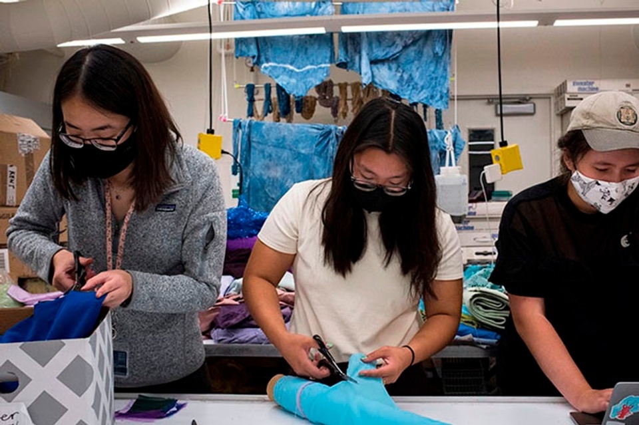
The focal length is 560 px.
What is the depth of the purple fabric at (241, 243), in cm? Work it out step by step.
Edges: (226, 245), (255, 241)
True size ≈ 15.3 cm
Apparent size = sqrt((255 - 226)^2 + (245 - 241)^2) = 29 px
Depth = focal length * true size / apparent size = 560 * 15.3 / 29 = 295.4 cm
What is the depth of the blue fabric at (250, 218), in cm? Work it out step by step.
Edges: (243, 196), (243, 238)
True size ≈ 22.7 cm
Apparent size = 238 - 196 = 42 px
Depth = focal length * true size / apparent size = 560 * 22.7 / 42 = 302.7 cm
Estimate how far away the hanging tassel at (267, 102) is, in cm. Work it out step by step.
Edges: (268, 82), (266, 116)
True size ≈ 27.0 cm
Apparent size = sqrt((268 - 266)^2 + (116 - 82)^2) = 34 px
Depth = focal length * true size / apparent size = 560 * 27.0 / 34 = 444.7 cm
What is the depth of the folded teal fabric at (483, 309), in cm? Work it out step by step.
Edges: (462, 312), (510, 312)
True size ≈ 19.6 cm
Apparent size = 510 - 462 = 48 px
Depth = focal length * true size / apparent size = 560 * 19.6 / 48 = 228.7 cm
